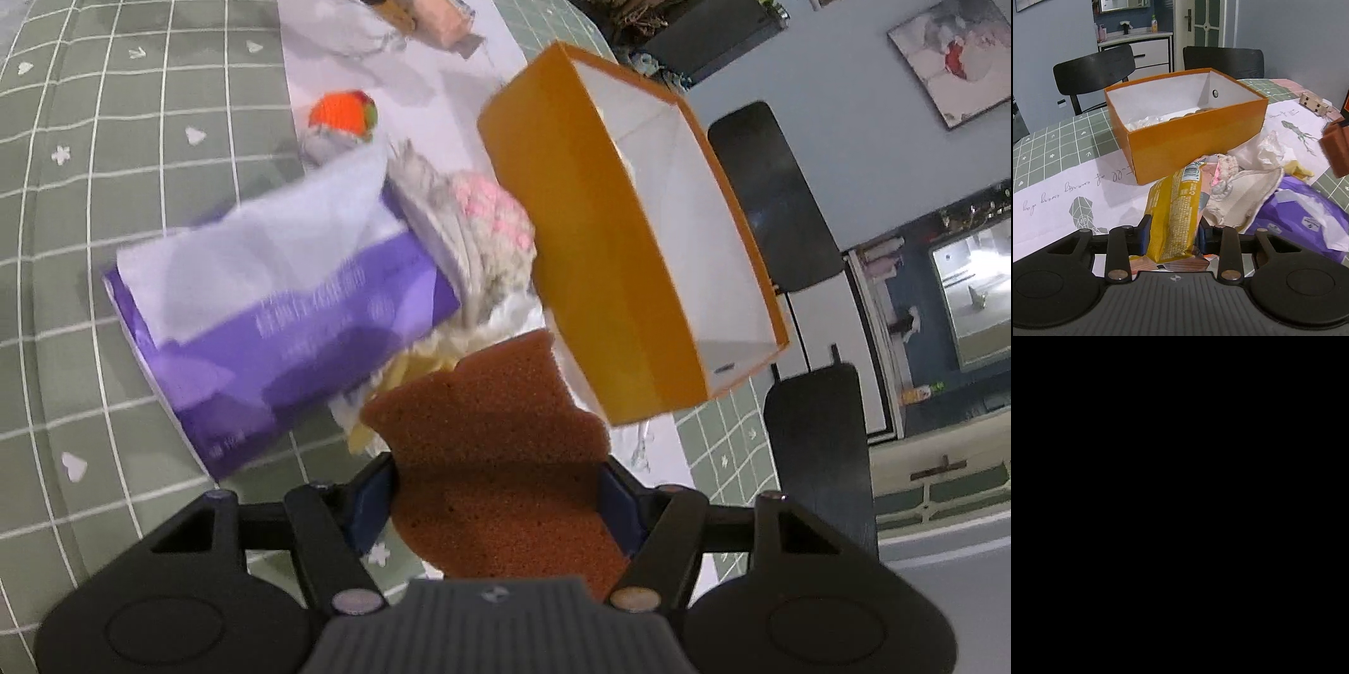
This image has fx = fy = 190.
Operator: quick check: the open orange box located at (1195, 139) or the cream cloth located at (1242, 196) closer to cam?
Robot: The cream cloth.
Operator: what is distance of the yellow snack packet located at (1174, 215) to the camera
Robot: Around 124 millimeters.
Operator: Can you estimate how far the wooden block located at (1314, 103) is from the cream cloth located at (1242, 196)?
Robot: Around 578 millimeters.
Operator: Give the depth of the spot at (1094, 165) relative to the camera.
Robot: Around 379 millimeters.
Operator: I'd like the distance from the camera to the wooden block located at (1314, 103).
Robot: Around 573 millimeters.
